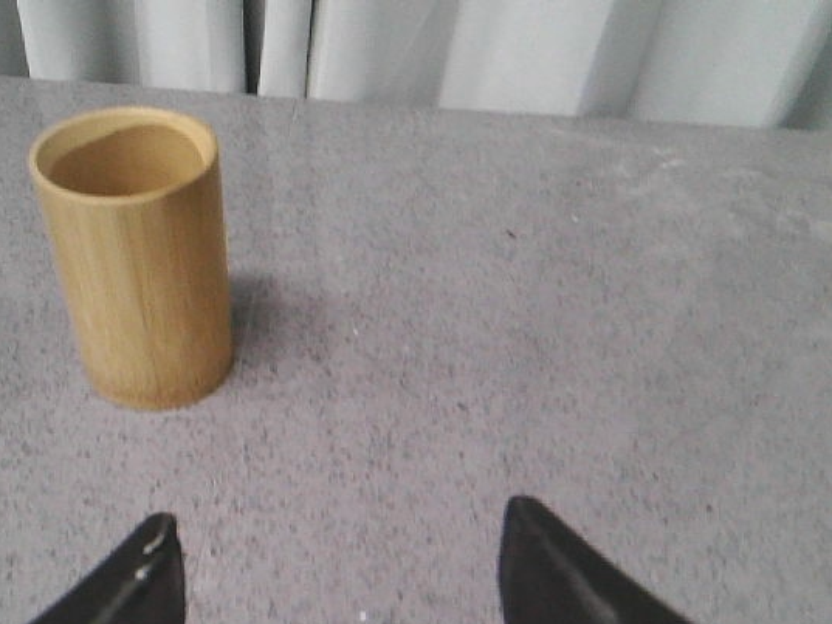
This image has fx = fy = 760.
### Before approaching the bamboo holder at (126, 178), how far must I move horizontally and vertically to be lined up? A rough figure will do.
Left by 4 inches, up by 1 inch

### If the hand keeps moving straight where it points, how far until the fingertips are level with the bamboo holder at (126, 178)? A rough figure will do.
11 inches

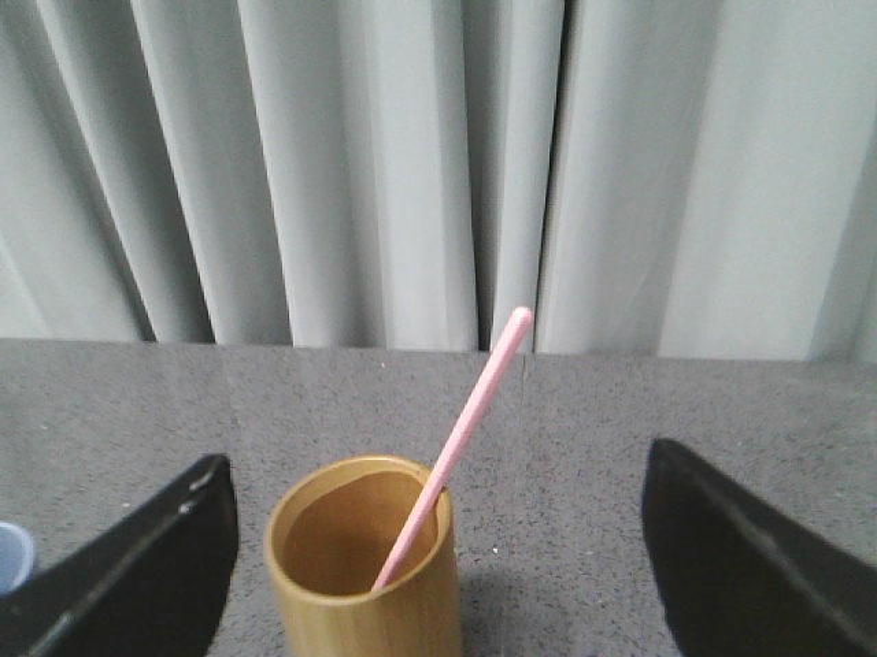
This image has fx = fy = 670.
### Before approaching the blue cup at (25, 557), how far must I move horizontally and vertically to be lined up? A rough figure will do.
Left by 8 inches, down by 6 inches

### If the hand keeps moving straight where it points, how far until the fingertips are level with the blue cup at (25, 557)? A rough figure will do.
7 inches

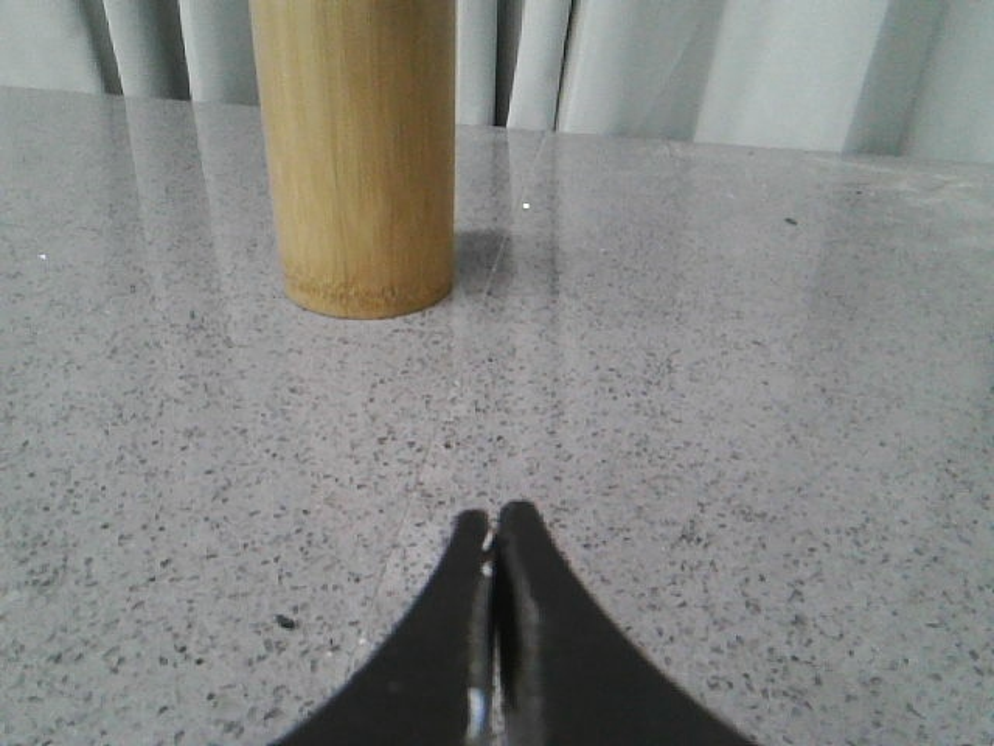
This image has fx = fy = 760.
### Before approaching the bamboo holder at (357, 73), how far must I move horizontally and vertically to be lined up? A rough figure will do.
Left by 2 inches, up by 3 inches

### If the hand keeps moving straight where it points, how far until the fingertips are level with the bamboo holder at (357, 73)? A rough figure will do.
8 inches

